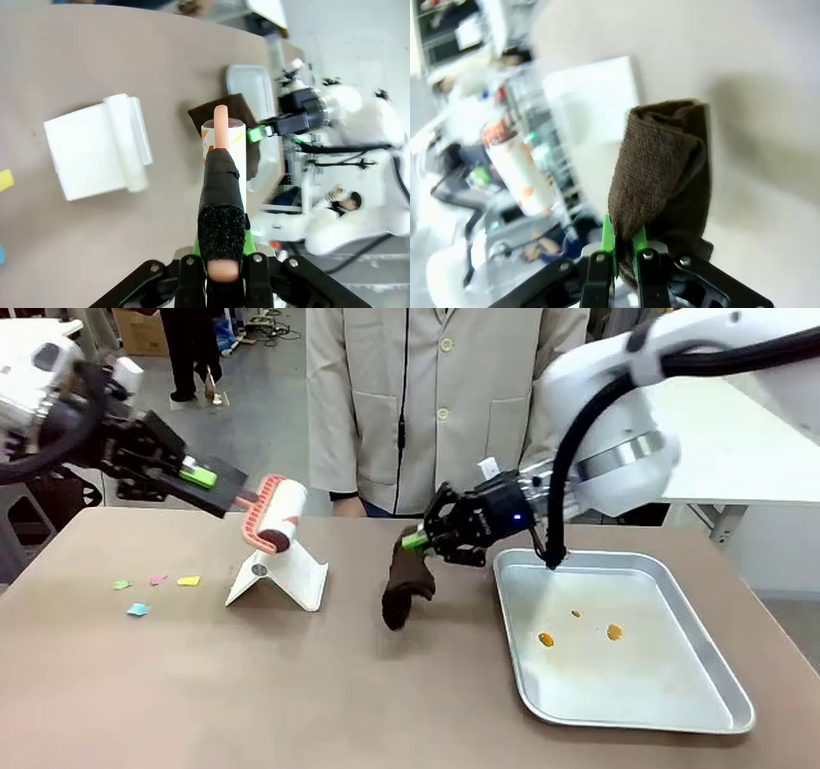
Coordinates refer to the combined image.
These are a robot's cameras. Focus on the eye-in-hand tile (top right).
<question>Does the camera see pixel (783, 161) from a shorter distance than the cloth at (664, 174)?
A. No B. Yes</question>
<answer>A</answer>
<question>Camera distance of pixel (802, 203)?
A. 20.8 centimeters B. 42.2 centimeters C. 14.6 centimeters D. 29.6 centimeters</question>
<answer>C</answer>
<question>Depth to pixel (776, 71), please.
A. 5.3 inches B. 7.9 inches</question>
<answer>A</answer>
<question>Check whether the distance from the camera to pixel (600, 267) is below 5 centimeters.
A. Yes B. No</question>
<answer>B</answer>
